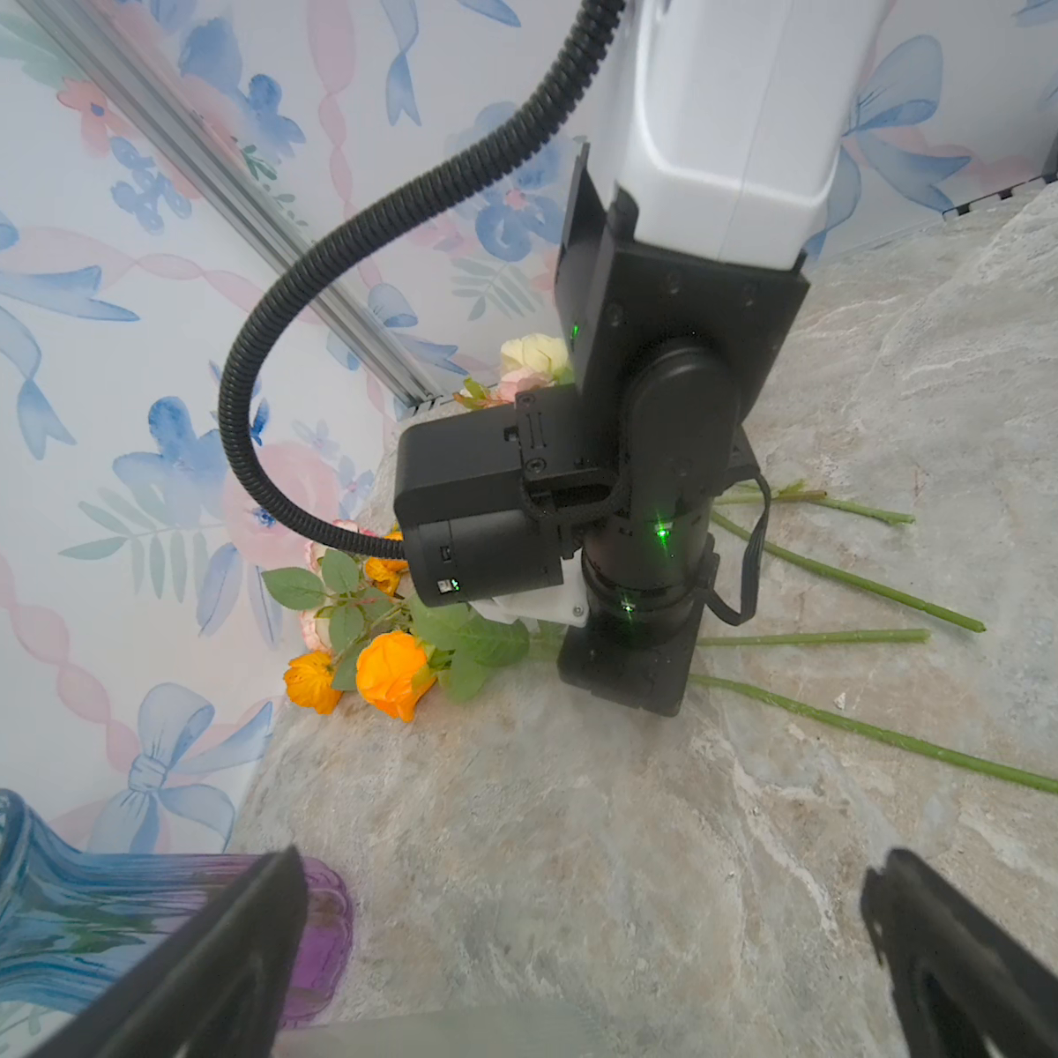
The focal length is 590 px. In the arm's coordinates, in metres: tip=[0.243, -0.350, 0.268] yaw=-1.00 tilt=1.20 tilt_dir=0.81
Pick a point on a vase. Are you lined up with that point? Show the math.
Vase: pixel (74, 912)
Where the gripper would land if it went straight down: (872, 988)
Gap right in the image ≈ -0.342 m
Gap up in the image ≈ 0.033 m
Image right, in the arm's axes = (cos(yaw), sin(yaw)) = (cos(-1.00), sin(-1.00)) = (0.540, -0.841)
Image up, in the arm's axes = (-sin(yaw), cos(yaw)) = (0.841, 0.540)
Move = gap right * image right + gap up * image up = -0.342 * (0.540, -0.841) + 0.033 * (0.841, 0.540) = (-0.157, 0.305) m
Goal = tip + move = (0.243, -0.350) + (-0.157, 0.305) = (0.086, -0.045) m
Distance to move = sqrt((-0.157)^2 + 0.305^2) = 0.343 m
Lined up (within 0.02 m)? 0.343 >= 0.02, so no
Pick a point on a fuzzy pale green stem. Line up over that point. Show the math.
Fuzzy pale green stem: pixel (874, 733)
Where the gripper would land if it went straight down: (872, 988)
Gap right in the image ≈ 0.032 m
Gap up in the image ≈ 0.104 m
Image right, in the arm's axes = (cos(yaw), sin(yaw)) = (cos(-1.00), sin(-1.00)) = (0.540, -0.841)
Image up, in the arm's axes = (-sin(yaw), cos(yaw)) = (0.841, 0.540)
Move = gap right * image right + gap up * image up = 0.032 * (0.540, -0.841) + 0.104 * (0.841, 0.540) = (0.105, 0.029) m
Goal = tip + move = (0.243, -0.350) + (0.105, 0.029) = (0.348, -0.321) m
Distance to move = sqrt(0.105^2 + 0.029^2) = 0.109 m
Lined up before the move (within 0.02 m)? 0.109 >= 0.02, so no
